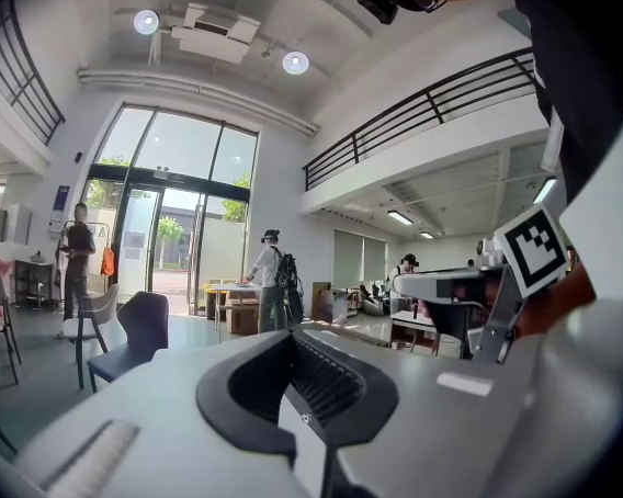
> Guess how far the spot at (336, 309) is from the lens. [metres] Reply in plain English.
The spot at (336, 309) has a depth from the camera of 4.04 metres.
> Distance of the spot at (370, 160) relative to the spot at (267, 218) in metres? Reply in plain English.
The estimated distance from the spot at (370, 160) to the spot at (267, 218) is 2.39 metres.
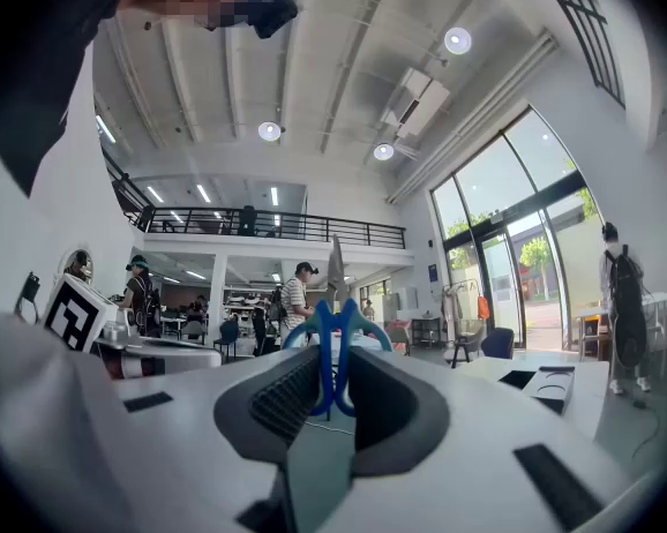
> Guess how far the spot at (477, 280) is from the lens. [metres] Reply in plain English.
The spot at (477, 280) has a depth from the camera of 3.28 metres.
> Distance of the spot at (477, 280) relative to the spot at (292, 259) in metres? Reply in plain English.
The estimated distance from the spot at (477, 280) to the spot at (292, 259) is 4.40 metres.
